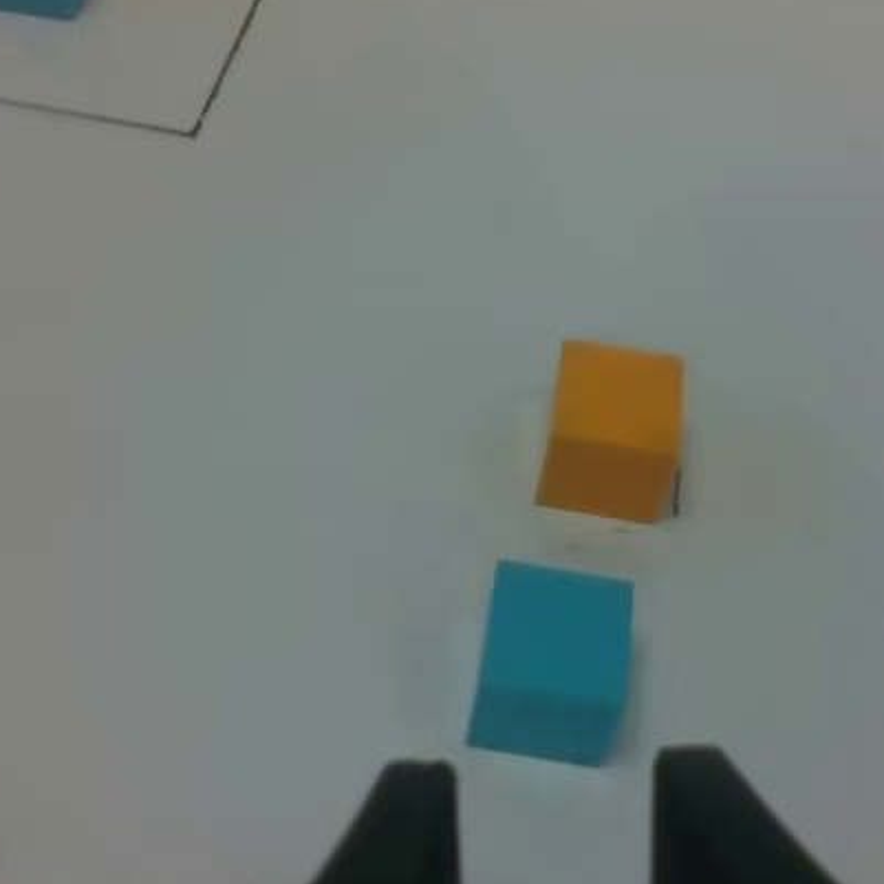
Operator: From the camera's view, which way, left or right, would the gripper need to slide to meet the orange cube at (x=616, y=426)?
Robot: Right.
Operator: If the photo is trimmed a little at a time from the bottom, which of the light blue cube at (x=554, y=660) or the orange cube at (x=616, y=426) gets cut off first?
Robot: The light blue cube.
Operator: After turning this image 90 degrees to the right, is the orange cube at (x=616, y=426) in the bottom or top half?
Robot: Bottom.
